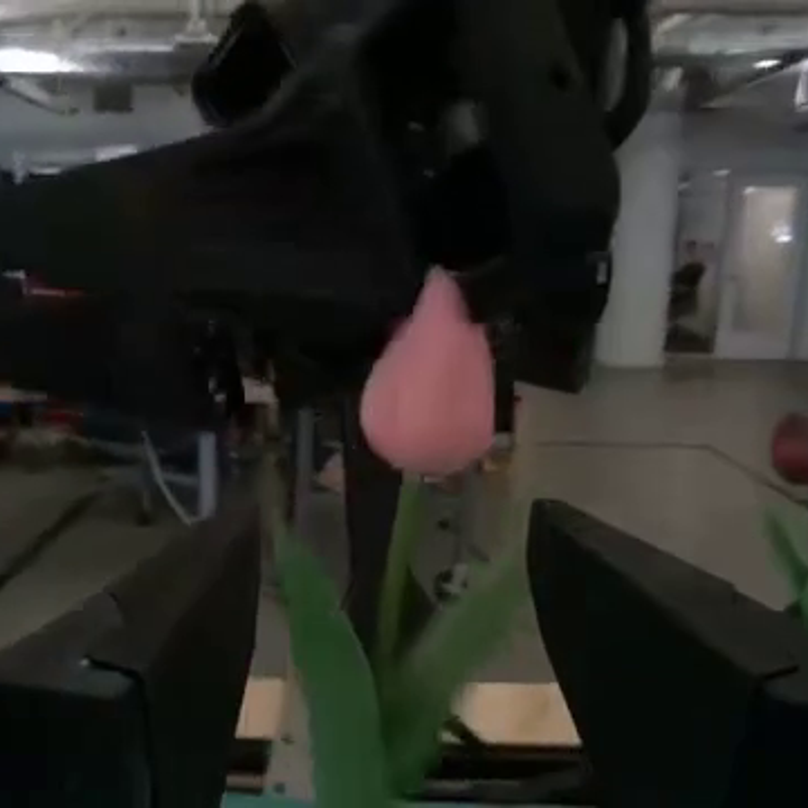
If I want the fingers aimed exactly at the pink tulip at (427, 384), how do I shift them without going forward? Give it in cm. Roughly is fine. Right by 1 centimeter, then up by 1 centimeter.
How far forward of the tool tip is the pink tulip at (427, 384), along the tool axis? Give it in cm. Roughly is fine. Approx. 4 centimeters.
